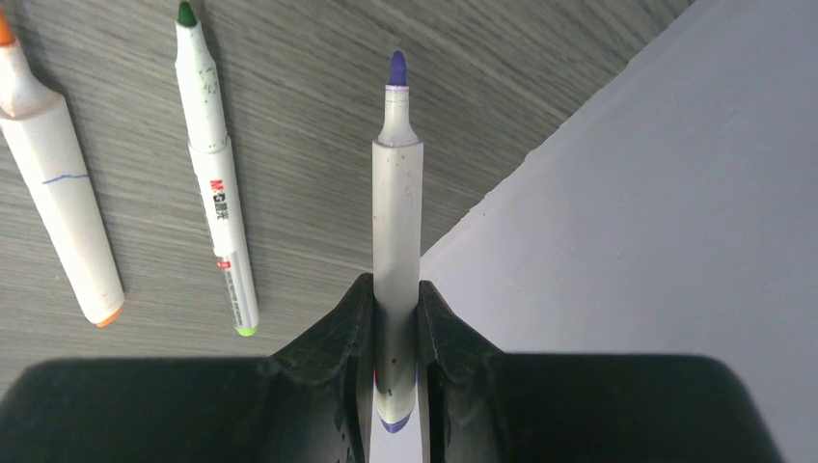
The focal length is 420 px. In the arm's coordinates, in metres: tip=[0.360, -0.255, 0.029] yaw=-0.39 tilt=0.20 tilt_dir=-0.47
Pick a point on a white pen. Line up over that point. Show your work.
White pen: at (208, 140)
Spot straight below the gripper: (387, 248)
Offset right in the image: about -0.043 m
Offset up in the image: about 0.066 m
Image right, in the arm's axes = (cos(yaw), sin(yaw)) = (cos(-0.39), sin(-0.39)) = (0.925, -0.380)
Image up, in the arm's axes = (-sin(yaw), cos(yaw)) = (0.380, 0.925)
Move = offset right * image right + offset up * image up = -0.043 * (0.925, -0.380) + 0.066 * (0.380, 0.925) = (-0.015, 0.077) m
Goal = tip + move = (0.360, -0.255) + (-0.015, 0.077) = (0.345, -0.178) m
Distance to move = sqrt((-0.015)^2 + 0.077^2) = 0.078 m
Lined up before moving (within 0.02 m)? 0.078 >= 0.02, so no
